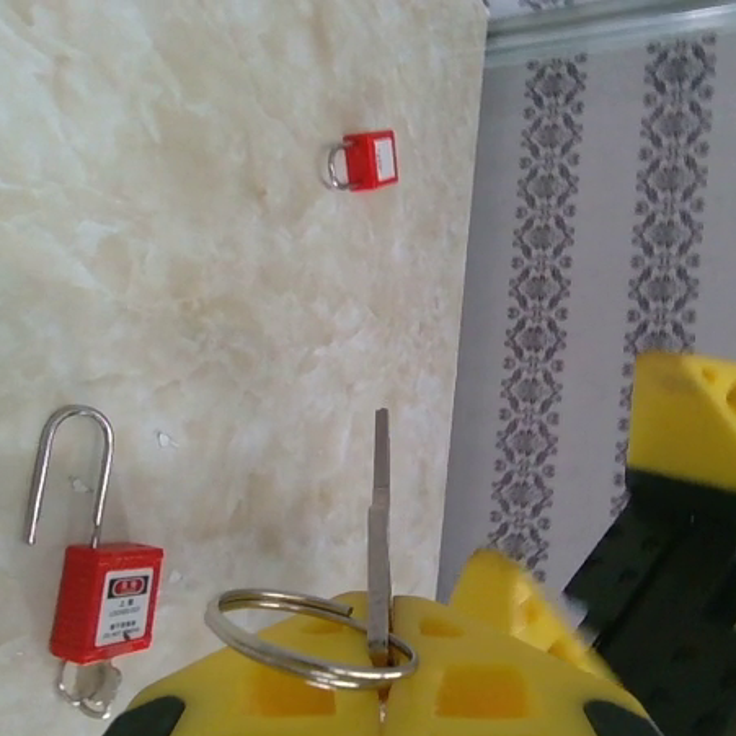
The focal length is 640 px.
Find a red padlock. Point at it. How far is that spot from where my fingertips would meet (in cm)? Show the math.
Where the fingertips would meet: pixel (383, 631), depth ≈ 9.4 cm
Red padlock: pixel (368, 150), depth ≈ 44.9 cm
Ahead = object depth - fingertip depth = 44.9 - 9.4 = 35.5 cm
Right of the fingertips ≈ -0.7 cm
Down from the fingertips ≈ -20.7 cm
Straight-line distance = √(ahead² + right² + down²) = √(35.5² + (-0.7)² + (-20.7)²) = 41.1 cm
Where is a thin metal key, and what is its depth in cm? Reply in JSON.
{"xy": [379, 575], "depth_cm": 8.6}
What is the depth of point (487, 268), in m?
0.77
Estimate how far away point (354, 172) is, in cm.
45.8
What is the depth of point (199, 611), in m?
0.35
